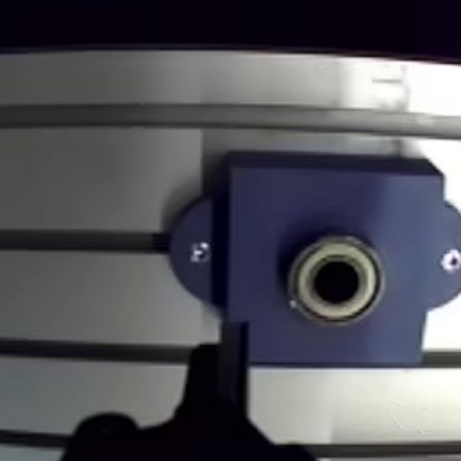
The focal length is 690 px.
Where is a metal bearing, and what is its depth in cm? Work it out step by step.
Pixel: (338, 283)
Edges: (288, 280), (383, 280)
Size in the image = 383 - 288 = 95 px
True size: about 3.3 cm
Distance from the camera = focal length * true size / size in the image = 690 * 3.3 / 95 = 24.0 cm
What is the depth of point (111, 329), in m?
0.28
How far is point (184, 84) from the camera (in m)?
0.24
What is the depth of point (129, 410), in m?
0.30
